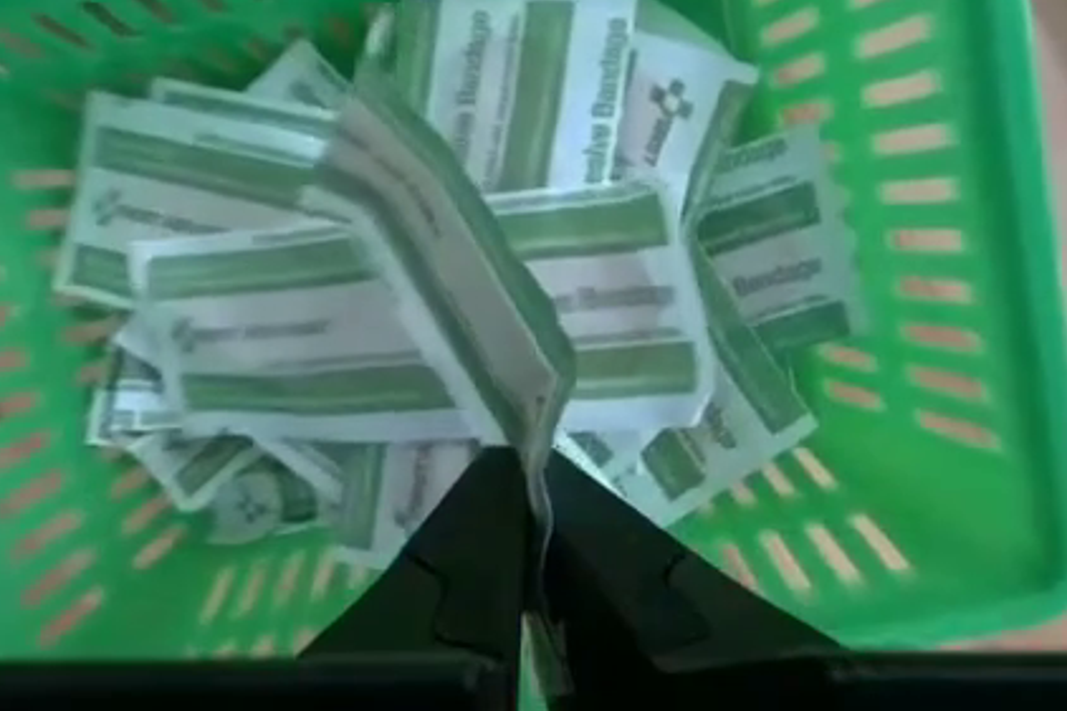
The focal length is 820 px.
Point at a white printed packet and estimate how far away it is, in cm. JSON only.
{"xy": [512, 41], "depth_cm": 11.2}
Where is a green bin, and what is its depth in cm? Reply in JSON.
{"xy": [908, 530], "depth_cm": 11.7}
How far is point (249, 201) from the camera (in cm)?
12.4
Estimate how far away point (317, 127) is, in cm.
12.2
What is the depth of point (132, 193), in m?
0.126
